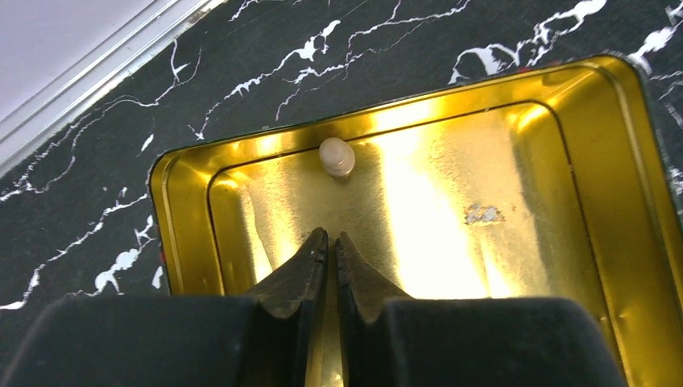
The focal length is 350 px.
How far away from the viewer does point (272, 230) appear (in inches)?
6.59

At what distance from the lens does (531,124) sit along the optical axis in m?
0.159

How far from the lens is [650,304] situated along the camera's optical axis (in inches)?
5.26

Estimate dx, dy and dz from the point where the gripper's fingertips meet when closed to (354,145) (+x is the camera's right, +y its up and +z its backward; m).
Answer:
(0.012, 0.042, -0.018)

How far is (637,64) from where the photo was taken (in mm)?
161

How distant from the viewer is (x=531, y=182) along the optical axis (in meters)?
0.158

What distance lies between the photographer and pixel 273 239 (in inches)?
6.58

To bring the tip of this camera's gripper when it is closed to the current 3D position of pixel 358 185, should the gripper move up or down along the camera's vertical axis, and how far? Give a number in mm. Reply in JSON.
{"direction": "up", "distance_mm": 23}

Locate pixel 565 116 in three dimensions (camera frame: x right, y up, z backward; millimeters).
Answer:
(101, 35, -151)

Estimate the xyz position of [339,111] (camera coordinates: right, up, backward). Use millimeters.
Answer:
(2, 42, -171)

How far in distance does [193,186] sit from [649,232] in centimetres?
18.3

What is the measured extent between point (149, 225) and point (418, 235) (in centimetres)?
13.4

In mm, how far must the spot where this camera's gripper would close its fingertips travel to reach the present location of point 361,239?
20

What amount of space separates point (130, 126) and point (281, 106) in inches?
3.20

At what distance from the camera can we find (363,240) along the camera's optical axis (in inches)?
6.44

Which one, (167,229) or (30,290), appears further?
(30,290)

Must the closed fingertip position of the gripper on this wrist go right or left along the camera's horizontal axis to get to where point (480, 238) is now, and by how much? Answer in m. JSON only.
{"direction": "right", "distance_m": 0.069}

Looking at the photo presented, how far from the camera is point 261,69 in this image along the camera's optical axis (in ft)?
0.579

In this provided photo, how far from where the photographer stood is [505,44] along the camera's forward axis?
0.167 m

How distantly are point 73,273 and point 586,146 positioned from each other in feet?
0.825

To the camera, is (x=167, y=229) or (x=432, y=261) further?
(x=432, y=261)

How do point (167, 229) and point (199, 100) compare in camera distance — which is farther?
point (199, 100)

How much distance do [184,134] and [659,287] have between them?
0.704 feet

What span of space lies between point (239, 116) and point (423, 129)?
0.299ft

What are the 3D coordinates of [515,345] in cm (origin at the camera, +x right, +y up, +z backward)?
(1.6, -1.3, -3.1)
